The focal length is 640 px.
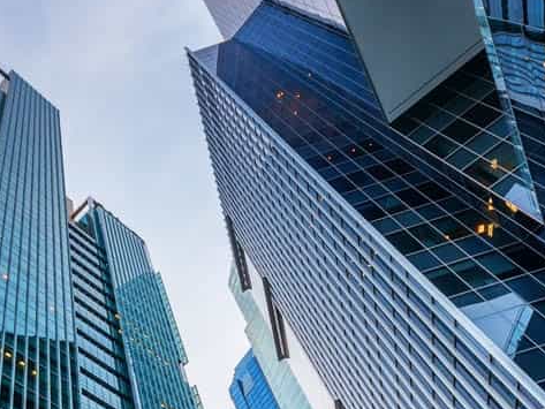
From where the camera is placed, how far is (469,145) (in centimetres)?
3897

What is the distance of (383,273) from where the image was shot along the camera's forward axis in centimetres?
3324

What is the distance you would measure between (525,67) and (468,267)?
8851mm

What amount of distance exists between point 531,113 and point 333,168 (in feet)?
38.9

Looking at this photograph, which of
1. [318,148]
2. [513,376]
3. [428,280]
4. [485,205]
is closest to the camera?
[513,376]

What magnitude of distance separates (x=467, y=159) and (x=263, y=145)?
16.1 metres

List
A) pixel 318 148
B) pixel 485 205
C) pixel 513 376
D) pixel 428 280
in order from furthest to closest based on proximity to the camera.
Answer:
pixel 318 148 → pixel 485 205 → pixel 428 280 → pixel 513 376

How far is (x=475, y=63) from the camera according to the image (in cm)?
4643

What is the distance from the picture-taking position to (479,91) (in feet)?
142

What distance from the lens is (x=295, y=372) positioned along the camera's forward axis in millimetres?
79989

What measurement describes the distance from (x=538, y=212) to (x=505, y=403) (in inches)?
450

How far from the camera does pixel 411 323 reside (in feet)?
102

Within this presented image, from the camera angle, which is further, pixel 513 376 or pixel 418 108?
pixel 418 108

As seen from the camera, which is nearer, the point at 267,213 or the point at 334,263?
the point at 334,263

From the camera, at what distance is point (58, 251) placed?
7558 cm

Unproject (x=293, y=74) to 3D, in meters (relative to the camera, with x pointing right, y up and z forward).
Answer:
(1.25, 11.00, 58.52)

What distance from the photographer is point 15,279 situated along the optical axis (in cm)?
5848

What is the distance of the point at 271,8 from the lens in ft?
219

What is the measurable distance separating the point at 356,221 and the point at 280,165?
13.0 metres

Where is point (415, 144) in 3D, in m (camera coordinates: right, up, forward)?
(8.06, 3.34, 41.63)

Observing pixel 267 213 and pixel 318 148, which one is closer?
pixel 318 148

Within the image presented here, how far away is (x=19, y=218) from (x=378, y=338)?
50458 mm

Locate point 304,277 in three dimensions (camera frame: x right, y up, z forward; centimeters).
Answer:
(210, -550, 4847)
